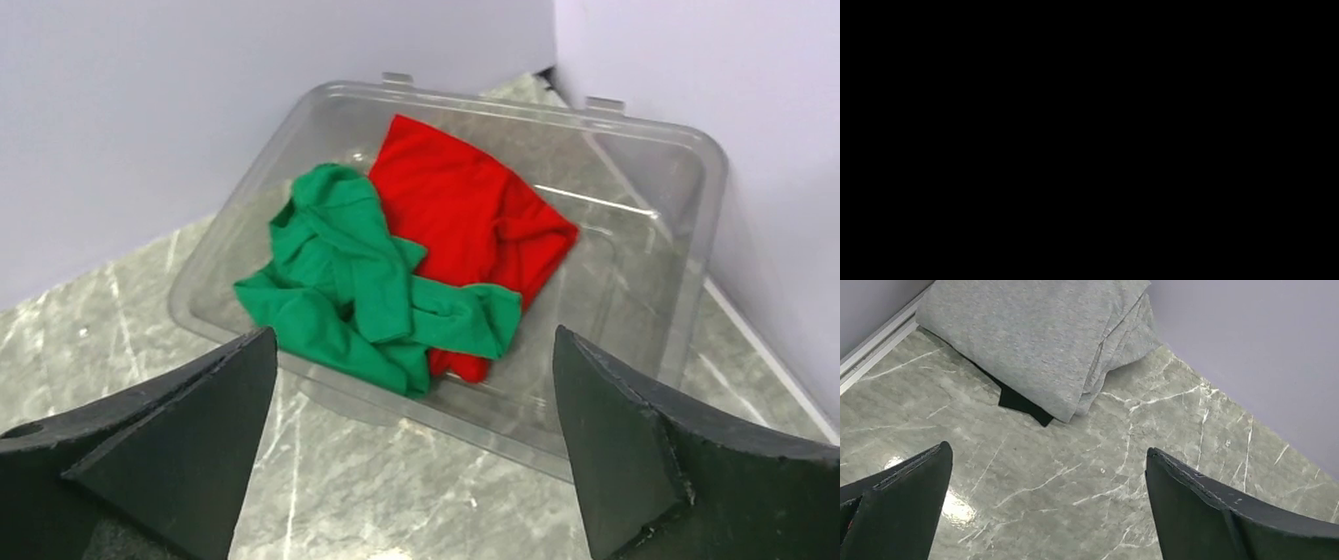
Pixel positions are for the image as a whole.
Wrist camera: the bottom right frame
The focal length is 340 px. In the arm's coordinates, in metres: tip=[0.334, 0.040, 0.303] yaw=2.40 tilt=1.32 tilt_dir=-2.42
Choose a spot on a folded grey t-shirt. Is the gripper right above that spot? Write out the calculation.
Folded grey t-shirt: at (1037, 308)
Going straight down, the gripper lands at: (963, 521)
Gap right in the picture ≈ 0.052 m
Gap up in the picture ≈ 0.266 m
Picture right, in the arm's axes = (cos(yaw), sin(yaw)) = (cos(2.40), sin(2.40)) = (-0.737, 0.675)
Picture up, in the arm's axes = (-sin(yaw), cos(yaw)) = (-0.675, -0.737)
Move = gap right × picture right + gap up × picture up = 0.052 × (-0.737, 0.675) + 0.266 × (-0.675, -0.737) = (-0.218, -0.161) m
Target = tip + move = (0.334, 0.040) + (-0.218, -0.161) = (0.116, -0.121) m
Length of the move = √((-0.218)² + (-0.161)²) = 0.271 m
Lined up (within 0.02 m)? 0.271 ≥ 0.02, so no
